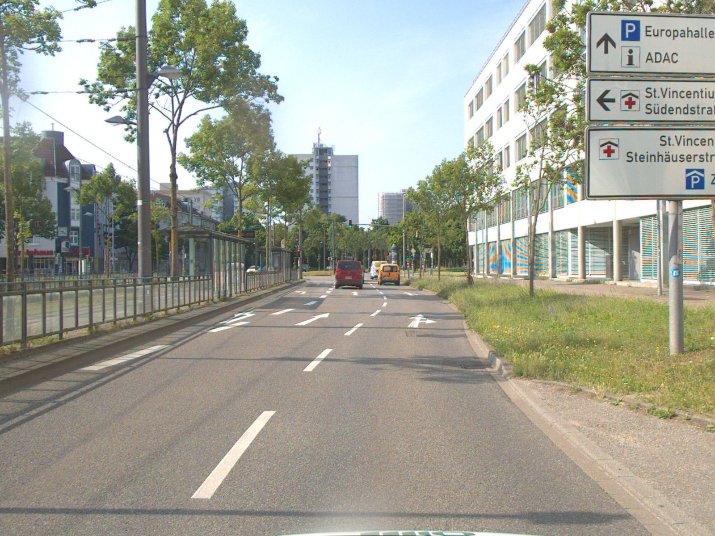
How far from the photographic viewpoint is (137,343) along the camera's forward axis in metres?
14.1

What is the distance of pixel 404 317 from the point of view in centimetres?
2156

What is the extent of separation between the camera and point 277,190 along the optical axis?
3893 centimetres

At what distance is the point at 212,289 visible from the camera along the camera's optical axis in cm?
2586

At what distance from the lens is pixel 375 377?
10.3 metres

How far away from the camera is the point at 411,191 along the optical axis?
50.0m

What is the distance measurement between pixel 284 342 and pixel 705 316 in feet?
27.1

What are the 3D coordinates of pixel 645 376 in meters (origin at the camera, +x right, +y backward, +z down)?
(3.78, -9.37, 1.36)

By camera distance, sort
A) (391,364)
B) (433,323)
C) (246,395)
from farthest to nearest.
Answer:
(433,323) → (391,364) → (246,395)

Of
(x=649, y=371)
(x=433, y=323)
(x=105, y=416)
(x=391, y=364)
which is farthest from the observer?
(x=433, y=323)

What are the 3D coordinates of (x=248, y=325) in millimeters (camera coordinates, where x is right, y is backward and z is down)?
(-2755, -18396, 1394)

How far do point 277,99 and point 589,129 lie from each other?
13.6 m

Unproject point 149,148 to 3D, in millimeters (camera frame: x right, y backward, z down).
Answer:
(-5233, -18347, -2868)

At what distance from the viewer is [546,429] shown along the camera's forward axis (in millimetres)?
7113

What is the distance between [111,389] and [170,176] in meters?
15.8

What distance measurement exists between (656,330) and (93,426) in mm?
9265

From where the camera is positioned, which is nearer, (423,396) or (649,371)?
(423,396)

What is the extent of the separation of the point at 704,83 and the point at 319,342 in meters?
8.33

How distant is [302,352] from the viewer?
511 inches

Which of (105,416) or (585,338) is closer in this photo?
(105,416)

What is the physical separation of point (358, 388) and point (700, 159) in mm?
5780

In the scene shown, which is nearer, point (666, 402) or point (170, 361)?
point (666, 402)

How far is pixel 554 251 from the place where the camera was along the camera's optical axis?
45.2 metres
